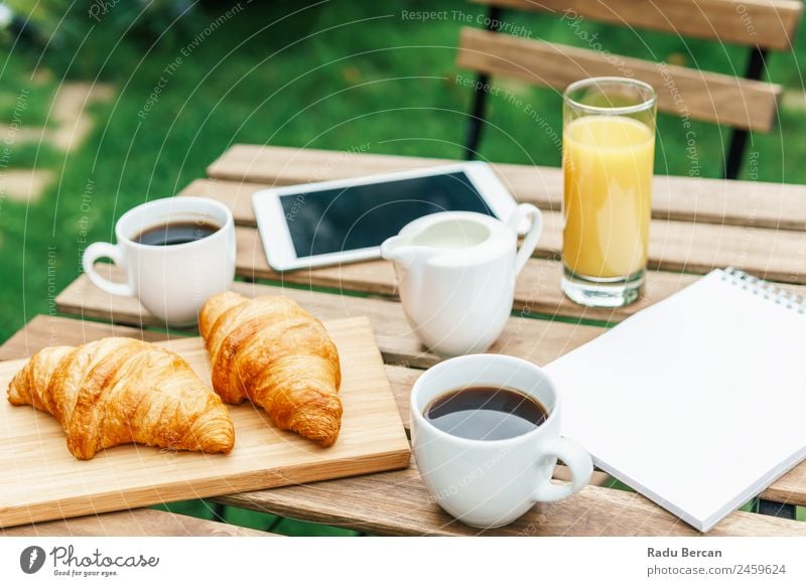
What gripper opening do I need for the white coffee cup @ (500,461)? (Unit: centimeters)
Roughly 8.6cm.

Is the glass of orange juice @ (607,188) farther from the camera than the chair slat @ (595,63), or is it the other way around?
The chair slat.

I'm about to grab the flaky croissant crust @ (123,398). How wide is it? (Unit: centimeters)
Roughly 6.2cm.

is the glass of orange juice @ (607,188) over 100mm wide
No.

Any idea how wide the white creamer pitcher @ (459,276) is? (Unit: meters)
Roughly 0.084m.

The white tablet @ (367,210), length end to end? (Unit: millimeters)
Roughly 182mm.

